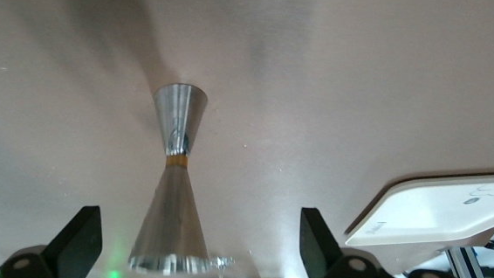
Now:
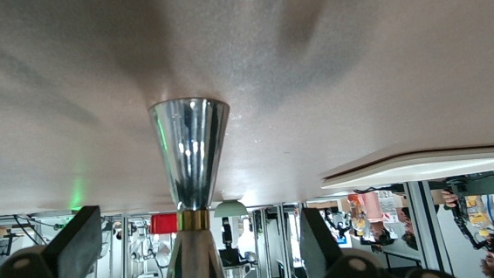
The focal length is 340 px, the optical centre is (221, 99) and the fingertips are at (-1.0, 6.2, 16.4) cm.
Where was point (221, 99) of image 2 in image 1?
[201, 88]
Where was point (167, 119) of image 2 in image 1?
[163, 97]
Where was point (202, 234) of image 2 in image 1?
[179, 170]
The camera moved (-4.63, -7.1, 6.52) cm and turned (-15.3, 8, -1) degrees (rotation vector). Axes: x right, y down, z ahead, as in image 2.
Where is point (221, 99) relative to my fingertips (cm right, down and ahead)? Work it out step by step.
Match in image 1: (201, 88)
Lens distortion: small
Corrected for the turn = (201, 88) rotated by (15.3, -8, 1) degrees = (151, -8)
Shift in y = -8 - 99 = -107 px
Pixels from centre = -8 - 99 = -107 px
Depth = (focal length * move down - pixels from centre * move ahead) / shift = (340 * (-7.1) - (-107) * 6.52) / (-107) = (-2414 - (-697.64)) / (-107) = -1716.36 / (-107) = 16.0 cm
Right of the camera = (x - centre x) * depth / focal length = (221 - 221) * 16.0 / 340 = 0.0 cm
Down from the camera = (y - centre y) * depth / focal length = (99 - 99) * 16.0 / 340 = 0.0 cm
Offset = (right, down, depth) - fingertips = (0.0, 0.0, 16.0) - (-1.0, 6.2, 16.4) = (1.0, -6.2, -0.4) cm
If I closed now, would that point be between the fingertips? no
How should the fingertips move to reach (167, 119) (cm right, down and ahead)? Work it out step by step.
Match in image 1: (163, 97)
Lens distortion: small
Corrected for the turn = (163, 97) rotated by (15.3, -8, 1) degrees = (110, 0)
Shift in y = 0 - 119 = -119 px
Pixels from centre = 0 - 99 = -99 px
Depth = (focal length * move down - pixels from centre * move ahead) / shift = (340 * (-7.1) - (-99) * 6.52) / (-119) = (-2414 - (-645.48)) / (-119) = -1768.52 / (-119) = 14.9 cm
Right of the camera = (x - centre x) * depth / focal length = (167 - 221) * 14.9 / 340 = -2.4 cm
Down from the camera = (y - centre y) * depth / focal length = (119 - 99) * 14.9 / 340 = 0.9 cm
Offset = (right, down, depth) - fingertips = (-2.4, 0.9, 14.9) - (-1.0, 6.2, 16.4) = (-1.4, -5.3, -1.5) cm
If I closed now, would that point be between the fingertips? no
